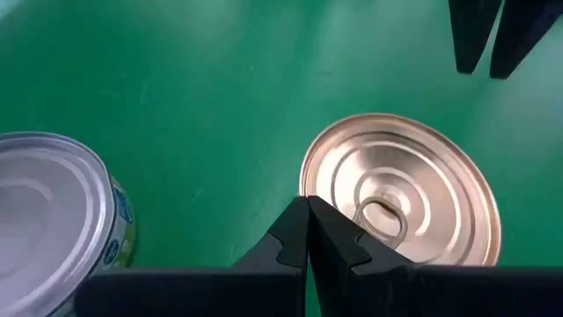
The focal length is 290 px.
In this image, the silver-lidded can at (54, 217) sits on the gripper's left.
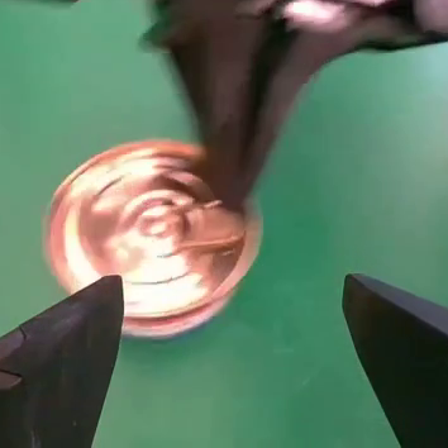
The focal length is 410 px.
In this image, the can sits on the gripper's left.
